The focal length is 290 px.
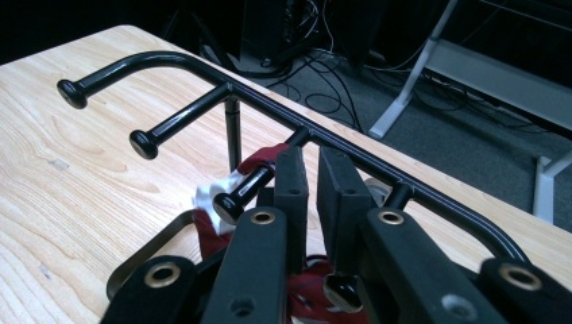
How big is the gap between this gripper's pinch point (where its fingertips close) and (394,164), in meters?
0.306

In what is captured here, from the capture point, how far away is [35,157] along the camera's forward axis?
32.6 centimetres

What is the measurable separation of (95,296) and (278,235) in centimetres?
25.4

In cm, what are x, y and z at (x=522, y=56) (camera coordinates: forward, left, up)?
(137.7, -112.2, 50.0)

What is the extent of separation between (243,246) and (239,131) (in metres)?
0.110

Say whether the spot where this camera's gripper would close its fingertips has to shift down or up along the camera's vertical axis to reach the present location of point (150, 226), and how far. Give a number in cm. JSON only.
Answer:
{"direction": "down", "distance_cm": 5.7}

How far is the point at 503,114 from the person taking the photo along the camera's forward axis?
162.6 centimetres

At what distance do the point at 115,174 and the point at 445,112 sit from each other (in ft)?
5.574

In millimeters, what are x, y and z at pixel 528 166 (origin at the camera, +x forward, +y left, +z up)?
(1395, -1164, -24)

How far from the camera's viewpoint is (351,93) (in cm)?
163.2

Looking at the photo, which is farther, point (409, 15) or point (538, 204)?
point (409, 15)

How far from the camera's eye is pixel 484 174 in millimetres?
1322

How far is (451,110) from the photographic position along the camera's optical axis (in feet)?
5.342

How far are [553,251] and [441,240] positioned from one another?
13.0 cm

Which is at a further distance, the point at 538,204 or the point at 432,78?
the point at 432,78

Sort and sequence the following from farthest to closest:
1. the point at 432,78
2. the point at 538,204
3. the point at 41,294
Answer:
1. the point at 432,78
2. the point at 538,204
3. the point at 41,294

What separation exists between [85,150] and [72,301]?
17.5 cm

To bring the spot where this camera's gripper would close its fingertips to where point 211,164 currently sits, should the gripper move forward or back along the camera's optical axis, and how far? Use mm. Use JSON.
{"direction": "forward", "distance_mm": 236}

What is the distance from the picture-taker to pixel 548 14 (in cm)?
115.0

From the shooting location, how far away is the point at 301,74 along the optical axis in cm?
169.1

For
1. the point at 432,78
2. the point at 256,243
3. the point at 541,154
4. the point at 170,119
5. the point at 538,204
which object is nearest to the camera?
the point at 256,243

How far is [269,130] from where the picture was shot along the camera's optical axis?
15.77 inches

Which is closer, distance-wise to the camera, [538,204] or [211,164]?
[211,164]

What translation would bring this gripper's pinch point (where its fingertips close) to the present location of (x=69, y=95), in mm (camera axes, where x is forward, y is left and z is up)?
(10, 100, 35)

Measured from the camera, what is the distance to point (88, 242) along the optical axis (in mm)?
269

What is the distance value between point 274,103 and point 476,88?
4.993ft

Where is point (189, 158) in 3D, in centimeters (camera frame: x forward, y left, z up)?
(35.1, 11.5, 0.4)
